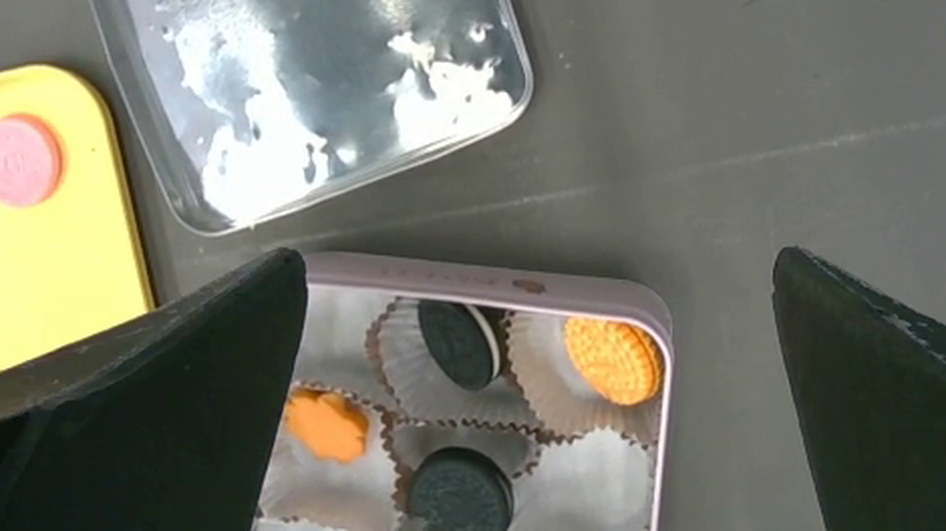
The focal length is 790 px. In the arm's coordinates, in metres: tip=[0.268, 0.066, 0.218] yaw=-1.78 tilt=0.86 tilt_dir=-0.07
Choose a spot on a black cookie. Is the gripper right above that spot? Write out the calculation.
Black cookie: at (461, 501)
Going straight down, the gripper lands at: (613, 193)
Error right in the image ≈ -0.058 m
Error up in the image ≈ -0.126 m
Image right, in the arm's axes = (cos(yaw), sin(yaw)) = (cos(-1.78), sin(-1.78)) = (-0.208, -0.978)
Image up, in the arm's axes = (-sin(yaw), cos(yaw)) = (0.978, -0.208)
Move = error right * image right + error up * image up = -0.058 * (-0.208, -0.978) + (-0.126) * (0.978, -0.208) = (-0.111, 0.083) m
Target = tip + move = (0.268, 0.066) + (-0.111, 0.083) = (0.157, 0.149) m
Length of the move = sqrt((-0.111)^2 + 0.083^2) = 0.139 m
Lined up (within 0.02 m)? 0.139 >= 0.02, so no
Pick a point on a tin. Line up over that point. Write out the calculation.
Tin: at (518, 282)
Going straight down, the gripper lands at: (613, 193)
Error right in the image ≈ -0.039 m
Error up in the image ≈ -0.038 m
Image right, in the arm's axes = (cos(yaw), sin(yaw)) = (cos(-1.78), sin(-1.78)) = (-0.208, -0.978)
Image up, in the arm's axes = (-sin(yaw), cos(yaw)) = (0.978, -0.208)
Move = error right * image right + error up * image up = -0.039 * (-0.208, -0.978) + (-0.038) * (0.978, -0.208) = (-0.029, 0.046) m
Target = tip + move = (0.268, 0.066) + (-0.029, 0.046) = (0.239, 0.112) m
Length of the move = sqrt((-0.029)^2 + 0.046^2) = 0.054 m
Lined up to begin with (within 0.02 m)? 0.054 >= 0.02, so no
